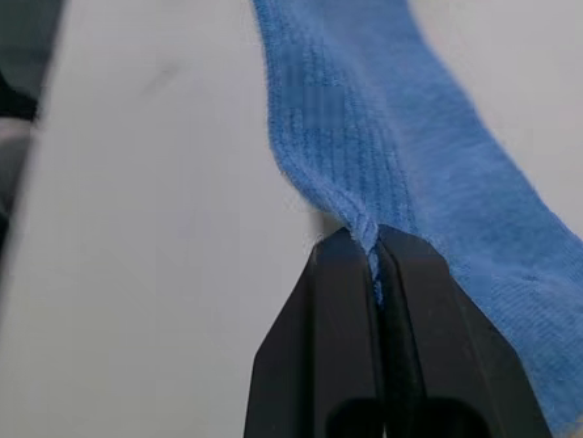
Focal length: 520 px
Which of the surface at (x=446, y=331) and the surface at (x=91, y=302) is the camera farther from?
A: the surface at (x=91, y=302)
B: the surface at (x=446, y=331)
A
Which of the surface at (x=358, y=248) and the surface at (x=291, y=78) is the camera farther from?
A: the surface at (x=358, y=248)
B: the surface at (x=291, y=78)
B
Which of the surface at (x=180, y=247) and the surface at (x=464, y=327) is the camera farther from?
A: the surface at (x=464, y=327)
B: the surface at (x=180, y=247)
B
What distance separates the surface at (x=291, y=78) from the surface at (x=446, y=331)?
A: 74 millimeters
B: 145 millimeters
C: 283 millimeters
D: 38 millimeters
A
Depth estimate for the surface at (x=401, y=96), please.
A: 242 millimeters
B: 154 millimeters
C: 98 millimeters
B
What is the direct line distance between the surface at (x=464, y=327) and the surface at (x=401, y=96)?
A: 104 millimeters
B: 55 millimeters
A
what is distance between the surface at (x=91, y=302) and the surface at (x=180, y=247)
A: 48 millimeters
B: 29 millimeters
B
